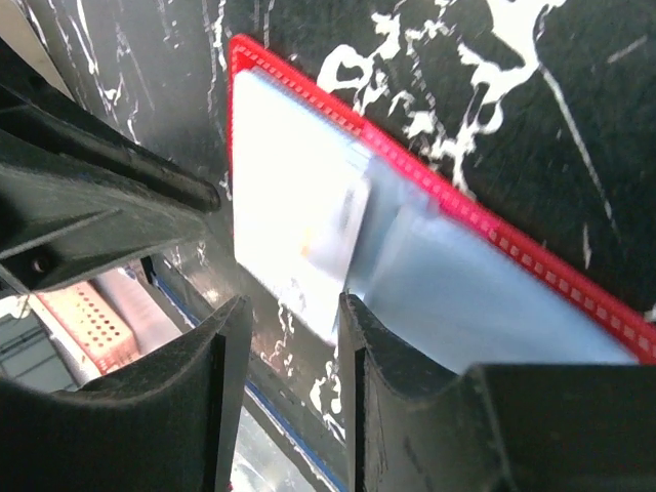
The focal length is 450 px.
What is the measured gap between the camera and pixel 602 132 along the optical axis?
0.08 m

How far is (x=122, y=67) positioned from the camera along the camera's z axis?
8.95 inches

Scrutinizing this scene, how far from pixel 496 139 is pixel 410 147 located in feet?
0.08

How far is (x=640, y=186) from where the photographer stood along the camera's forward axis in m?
0.08

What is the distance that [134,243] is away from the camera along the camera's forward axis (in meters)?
0.18

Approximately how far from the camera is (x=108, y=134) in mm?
171

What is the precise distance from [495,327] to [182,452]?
0.08m

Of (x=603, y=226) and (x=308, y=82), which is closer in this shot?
(x=603, y=226)

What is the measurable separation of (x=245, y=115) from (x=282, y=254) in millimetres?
55

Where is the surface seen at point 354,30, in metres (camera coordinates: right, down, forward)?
(0.006, -0.053, 0.110)

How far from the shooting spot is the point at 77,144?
165mm

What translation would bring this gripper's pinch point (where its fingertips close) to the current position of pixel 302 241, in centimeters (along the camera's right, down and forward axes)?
(0.3, -2.1, 0.9)

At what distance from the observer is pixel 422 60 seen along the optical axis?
0.10 meters

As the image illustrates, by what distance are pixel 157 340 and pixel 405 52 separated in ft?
1.96

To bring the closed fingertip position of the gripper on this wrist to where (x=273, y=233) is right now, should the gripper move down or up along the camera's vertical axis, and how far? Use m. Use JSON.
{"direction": "up", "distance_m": 0.024}

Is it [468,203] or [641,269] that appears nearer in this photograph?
[641,269]

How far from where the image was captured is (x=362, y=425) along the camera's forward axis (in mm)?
89

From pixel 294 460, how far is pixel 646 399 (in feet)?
1.17

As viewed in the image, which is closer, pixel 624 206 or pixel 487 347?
pixel 624 206

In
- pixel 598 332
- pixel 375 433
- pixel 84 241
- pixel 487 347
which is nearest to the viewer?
pixel 375 433

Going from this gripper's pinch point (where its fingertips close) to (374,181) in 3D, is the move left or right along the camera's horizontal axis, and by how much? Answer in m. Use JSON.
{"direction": "right", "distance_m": 0.025}

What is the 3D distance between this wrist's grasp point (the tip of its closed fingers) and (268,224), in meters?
0.04

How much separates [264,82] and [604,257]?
0.10m

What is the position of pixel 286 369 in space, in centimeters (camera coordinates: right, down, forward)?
(-2.5, 7.4, 26.5)

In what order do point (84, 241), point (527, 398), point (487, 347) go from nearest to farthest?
point (527, 398) < point (487, 347) < point (84, 241)

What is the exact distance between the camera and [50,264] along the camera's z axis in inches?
7.13

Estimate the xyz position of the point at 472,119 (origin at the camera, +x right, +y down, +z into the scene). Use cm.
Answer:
(3.1, -2.8, 9.8)
